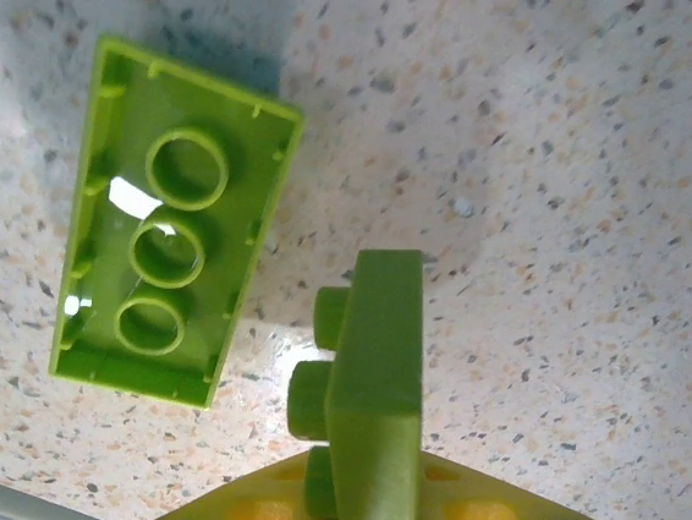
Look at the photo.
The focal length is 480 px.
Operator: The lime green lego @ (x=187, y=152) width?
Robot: Roughly 3.1 cm.
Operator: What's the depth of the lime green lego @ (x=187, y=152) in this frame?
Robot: Roughly 8.0 cm.
